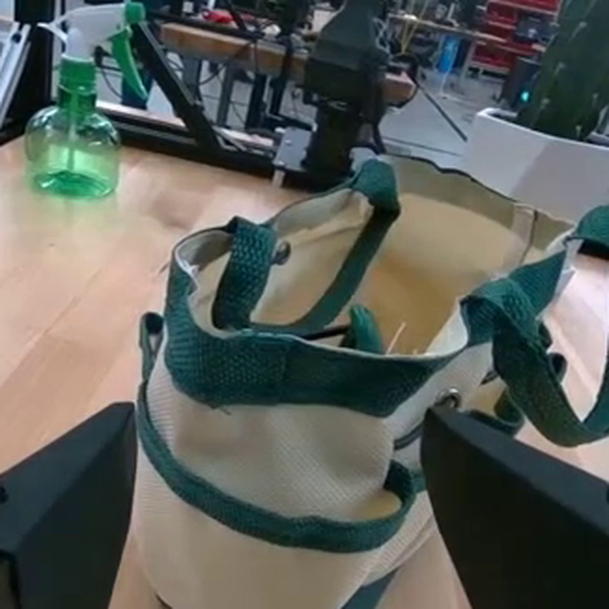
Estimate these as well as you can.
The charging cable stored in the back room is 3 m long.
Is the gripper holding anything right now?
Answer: Doesn't look like it, the jaws are open around the bag
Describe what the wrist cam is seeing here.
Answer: A cream fabric tote with green trim and handles stands open on a light wood tabletop, with two black gripper fingers on either side in the foreground. Behind it are a clear green spray bottle, a white planter with a green plant, and some black equipment. The background looks like a cluttered workshop or lab.
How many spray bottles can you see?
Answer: One
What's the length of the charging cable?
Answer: 3 m
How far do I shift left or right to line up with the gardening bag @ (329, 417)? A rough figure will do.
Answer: right by 1 cm
